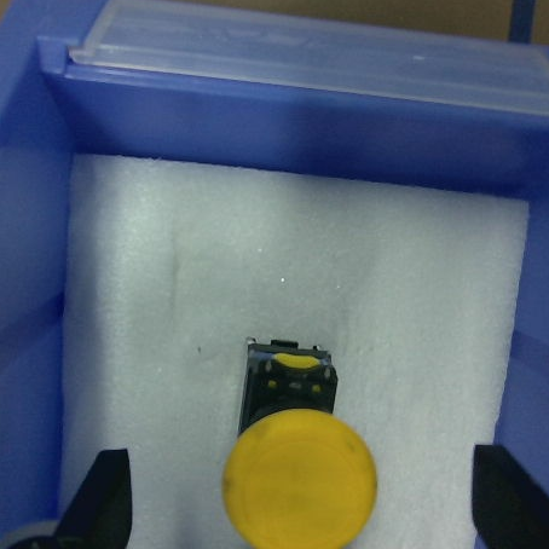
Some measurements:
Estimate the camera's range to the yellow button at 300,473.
135 millimeters
